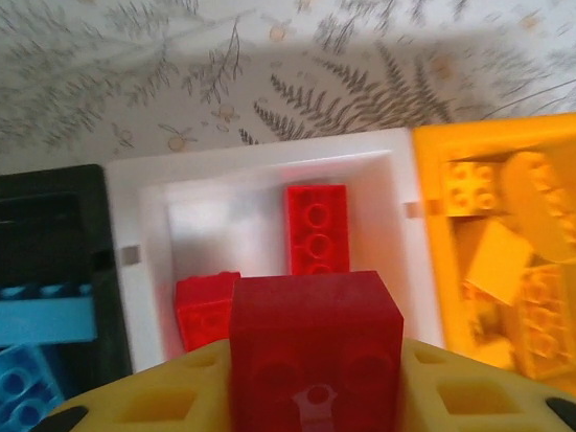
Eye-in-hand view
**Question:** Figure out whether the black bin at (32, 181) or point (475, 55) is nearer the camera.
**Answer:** The black bin at (32, 181)

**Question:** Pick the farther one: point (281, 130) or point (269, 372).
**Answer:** Point (281, 130)

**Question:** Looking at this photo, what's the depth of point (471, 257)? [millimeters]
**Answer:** Approximately 218 mm

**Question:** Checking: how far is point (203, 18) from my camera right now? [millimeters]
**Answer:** Approximately 236 mm

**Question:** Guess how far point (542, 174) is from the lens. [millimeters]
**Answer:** Approximately 221 mm

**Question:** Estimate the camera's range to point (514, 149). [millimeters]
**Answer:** Approximately 206 mm

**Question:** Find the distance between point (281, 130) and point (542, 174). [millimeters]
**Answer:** Approximately 151 mm

